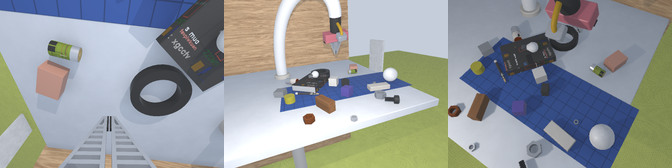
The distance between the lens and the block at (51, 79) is 8.7 inches.
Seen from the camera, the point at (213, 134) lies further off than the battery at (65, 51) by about 4.7 inches.
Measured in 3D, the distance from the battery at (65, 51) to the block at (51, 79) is 2.4 inches.
